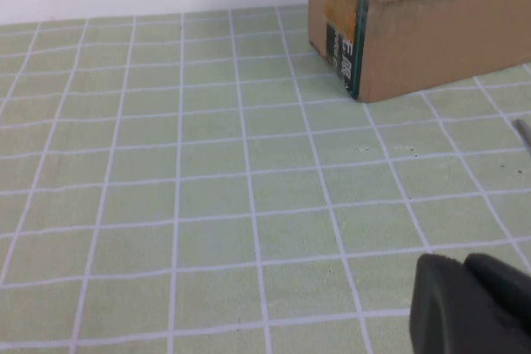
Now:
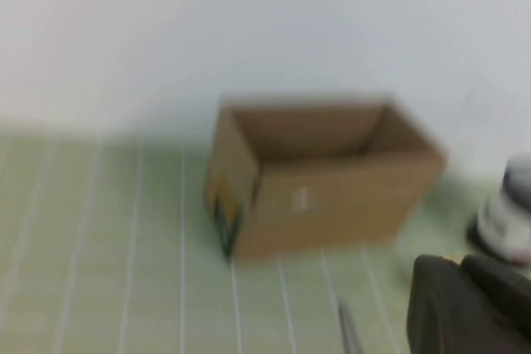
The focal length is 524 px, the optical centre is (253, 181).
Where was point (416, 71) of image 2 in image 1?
out of view
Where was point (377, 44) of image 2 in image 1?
out of view
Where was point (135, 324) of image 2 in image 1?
[255, 168]
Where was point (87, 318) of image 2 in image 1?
[197, 168]
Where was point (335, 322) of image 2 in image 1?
[516, 141]
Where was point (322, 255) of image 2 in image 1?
[478, 81]
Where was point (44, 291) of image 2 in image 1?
[145, 149]
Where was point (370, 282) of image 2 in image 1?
out of view
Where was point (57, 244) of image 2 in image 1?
[154, 108]
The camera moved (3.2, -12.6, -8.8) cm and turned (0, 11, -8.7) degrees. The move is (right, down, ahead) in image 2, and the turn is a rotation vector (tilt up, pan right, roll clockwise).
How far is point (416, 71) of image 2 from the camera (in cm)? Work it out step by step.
Match in image 1: out of view, so can't triangulate
Depth by eye: about 58.3 cm
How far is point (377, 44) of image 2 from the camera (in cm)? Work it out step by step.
Match in image 1: out of view, so can't triangulate
Depth by eye: about 55.6 cm
